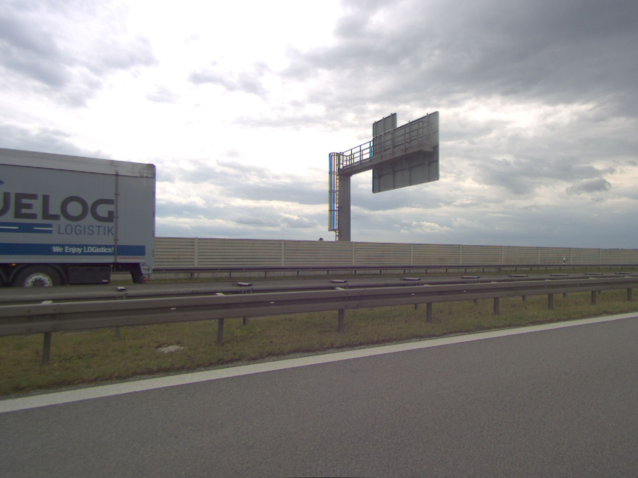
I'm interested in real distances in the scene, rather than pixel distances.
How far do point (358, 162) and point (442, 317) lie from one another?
1859cm

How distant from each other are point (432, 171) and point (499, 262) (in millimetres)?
14372

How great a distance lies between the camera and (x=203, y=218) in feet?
42.4

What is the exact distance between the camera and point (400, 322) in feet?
23.1

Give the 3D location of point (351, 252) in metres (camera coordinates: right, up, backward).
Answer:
(2.14, -0.86, -25.94)

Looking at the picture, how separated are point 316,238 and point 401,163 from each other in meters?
6.79

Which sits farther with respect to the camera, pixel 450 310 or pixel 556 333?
pixel 450 310

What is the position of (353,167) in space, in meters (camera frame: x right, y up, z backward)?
(2.31, 4.55, -26.00)

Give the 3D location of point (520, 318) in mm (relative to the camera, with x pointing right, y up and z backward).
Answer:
(4018, -1531, -7695)

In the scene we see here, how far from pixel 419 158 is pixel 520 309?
14.2 meters

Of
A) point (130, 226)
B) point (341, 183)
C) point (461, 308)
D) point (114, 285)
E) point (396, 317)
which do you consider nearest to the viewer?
point (114, 285)

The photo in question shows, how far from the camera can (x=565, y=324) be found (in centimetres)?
724

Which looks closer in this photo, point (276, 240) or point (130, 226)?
point (130, 226)

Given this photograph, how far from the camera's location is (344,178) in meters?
27.5

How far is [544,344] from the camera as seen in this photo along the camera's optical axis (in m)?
5.79

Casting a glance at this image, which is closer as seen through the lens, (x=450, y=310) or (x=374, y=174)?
(x=450, y=310)

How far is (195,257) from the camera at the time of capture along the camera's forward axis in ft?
41.9

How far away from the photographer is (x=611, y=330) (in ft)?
22.6

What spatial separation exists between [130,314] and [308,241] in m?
19.9

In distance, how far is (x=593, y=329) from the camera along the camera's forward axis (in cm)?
679

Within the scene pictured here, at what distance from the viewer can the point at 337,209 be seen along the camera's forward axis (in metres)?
27.1

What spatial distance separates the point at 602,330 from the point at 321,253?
61.7ft

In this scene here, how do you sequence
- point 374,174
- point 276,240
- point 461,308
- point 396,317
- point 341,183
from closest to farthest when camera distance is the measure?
point 396,317 → point 461,308 → point 276,240 → point 374,174 → point 341,183
